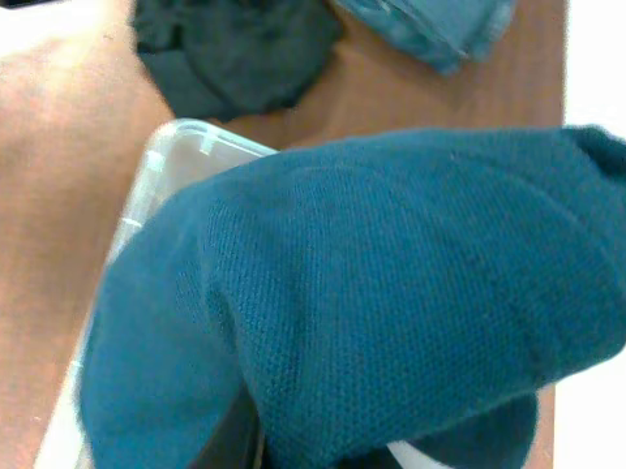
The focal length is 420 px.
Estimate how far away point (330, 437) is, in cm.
6.4
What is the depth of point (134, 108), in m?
0.39
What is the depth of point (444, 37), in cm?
45.4
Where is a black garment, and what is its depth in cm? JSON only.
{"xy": [232, 52], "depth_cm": 38.7}
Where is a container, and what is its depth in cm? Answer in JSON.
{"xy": [192, 150], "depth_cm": 27.3}
